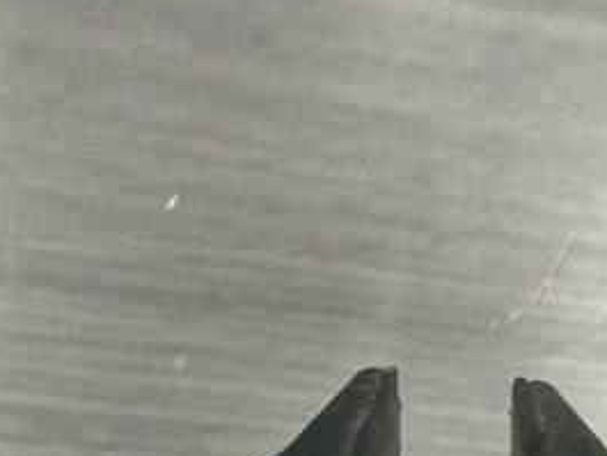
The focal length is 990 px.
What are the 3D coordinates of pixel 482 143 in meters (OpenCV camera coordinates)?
(0.034, -0.016, 0.183)

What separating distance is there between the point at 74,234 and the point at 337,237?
0.047m

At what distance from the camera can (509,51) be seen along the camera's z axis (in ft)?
0.592

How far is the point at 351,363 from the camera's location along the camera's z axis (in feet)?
0.625

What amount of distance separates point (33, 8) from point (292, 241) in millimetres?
59

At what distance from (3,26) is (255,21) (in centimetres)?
4.2

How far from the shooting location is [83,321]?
7.42 inches

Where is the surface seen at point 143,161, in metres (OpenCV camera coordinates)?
(-0.027, -0.012, 0.183)

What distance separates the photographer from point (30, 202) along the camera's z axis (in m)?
0.185

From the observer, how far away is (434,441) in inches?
7.62

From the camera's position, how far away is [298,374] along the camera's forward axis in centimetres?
19.1

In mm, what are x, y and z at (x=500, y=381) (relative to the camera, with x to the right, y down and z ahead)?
(39, 30, 192)

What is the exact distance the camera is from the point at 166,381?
0.191 meters

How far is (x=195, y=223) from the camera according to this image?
0.185m

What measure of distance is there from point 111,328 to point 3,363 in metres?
0.020

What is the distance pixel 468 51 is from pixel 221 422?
84 mm

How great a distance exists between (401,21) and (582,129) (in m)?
0.040

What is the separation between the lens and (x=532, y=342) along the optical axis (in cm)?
19.0
